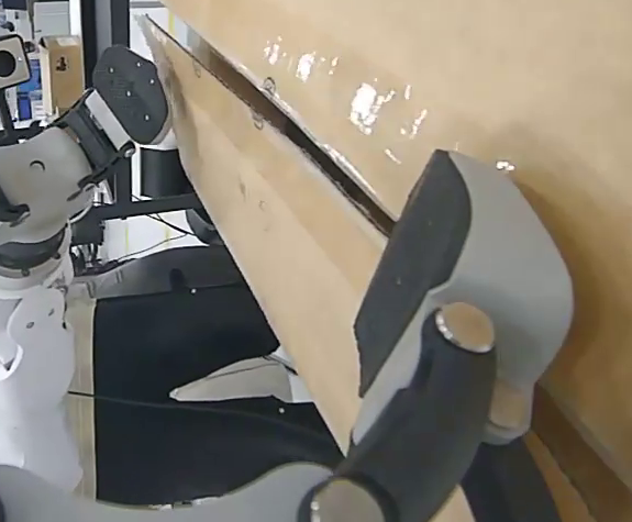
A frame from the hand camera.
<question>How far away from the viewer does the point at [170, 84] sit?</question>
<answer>Roughly 28.5 centimetres</answer>
